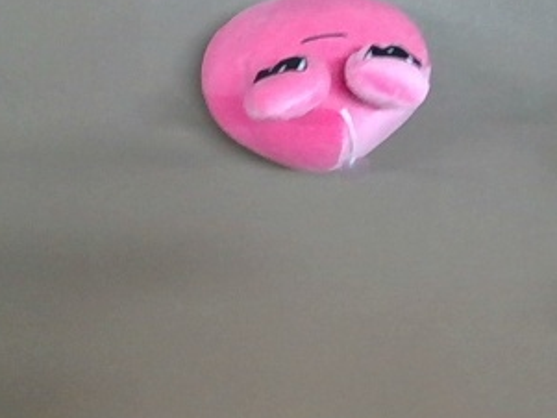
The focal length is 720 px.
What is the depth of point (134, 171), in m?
0.671
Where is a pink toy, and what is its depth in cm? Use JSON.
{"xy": [313, 73], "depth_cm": 48.5}
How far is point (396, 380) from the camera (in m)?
0.749
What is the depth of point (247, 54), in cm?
55.0
